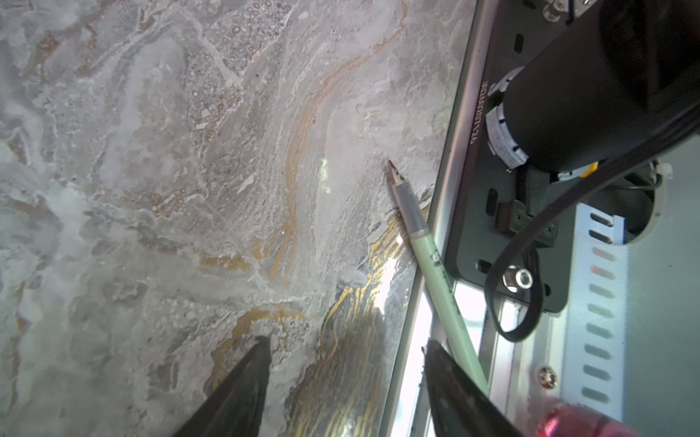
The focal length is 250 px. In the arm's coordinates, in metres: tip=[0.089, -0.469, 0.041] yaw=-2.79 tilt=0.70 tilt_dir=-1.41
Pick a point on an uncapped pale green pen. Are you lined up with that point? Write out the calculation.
Uncapped pale green pen: pixel (436, 265)
Where the gripper would land if lowered straight down: (335, 336)
Offset right in the picture ~ 0.052 m
Offset up in the picture ~ 0.032 m
Picture right, in the arm's axes = (cos(yaw), sin(yaw)) = (cos(-2.79), sin(-2.79)) = (-0.939, -0.344)
Picture up, in the arm's axes = (-sin(yaw), cos(yaw)) = (0.344, -0.939)
Move = offset right * picture right + offset up * picture up = 0.052 * (-0.939, -0.344) + 0.032 * (0.344, -0.939) = (-0.038, -0.048) m
Goal = tip + move = (0.089, -0.469) + (-0.038, -0.048) = (0.051, -0.517) m
Distance to move = sqrt((-0.038)**2 + (-0.048)**2) = 0.061 m
Lined up (within 0.02 m)? 0.061 >= 0.02, so no
